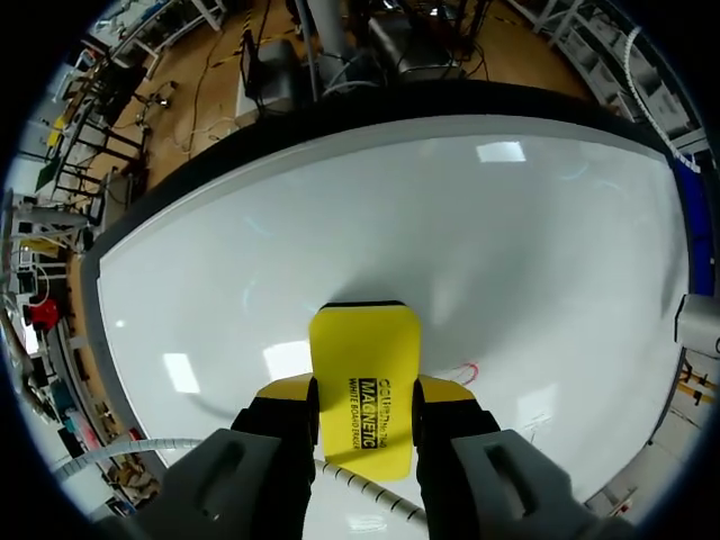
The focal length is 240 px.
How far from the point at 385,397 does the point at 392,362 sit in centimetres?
1.6

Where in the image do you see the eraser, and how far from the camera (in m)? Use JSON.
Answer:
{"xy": [366, 366], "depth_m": 0.092}

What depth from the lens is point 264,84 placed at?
55.1 cm

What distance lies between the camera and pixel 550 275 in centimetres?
11.9

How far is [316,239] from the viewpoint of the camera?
0.131 metres

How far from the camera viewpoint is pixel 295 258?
0.133 metres

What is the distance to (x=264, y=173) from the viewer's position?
13.2 cm

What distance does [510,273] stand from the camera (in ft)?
0.400

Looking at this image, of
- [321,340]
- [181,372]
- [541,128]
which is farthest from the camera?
[181,372]

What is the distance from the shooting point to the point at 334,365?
92 millimetres

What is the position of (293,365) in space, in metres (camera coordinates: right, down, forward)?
(-0.045, 0.056, 0.136)

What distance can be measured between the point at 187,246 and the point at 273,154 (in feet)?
0.308

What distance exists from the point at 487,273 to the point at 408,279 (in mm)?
47

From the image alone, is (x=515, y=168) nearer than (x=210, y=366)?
Yes

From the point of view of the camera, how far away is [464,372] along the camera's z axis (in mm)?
127

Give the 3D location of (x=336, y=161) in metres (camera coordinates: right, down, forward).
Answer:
(-0.017, -0.067, 0.128)

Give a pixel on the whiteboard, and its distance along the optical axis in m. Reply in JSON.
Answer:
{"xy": [226, 259], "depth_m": 0.137}

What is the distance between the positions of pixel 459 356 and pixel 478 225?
7.6 centimetres

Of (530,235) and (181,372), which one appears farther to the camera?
(181,372)
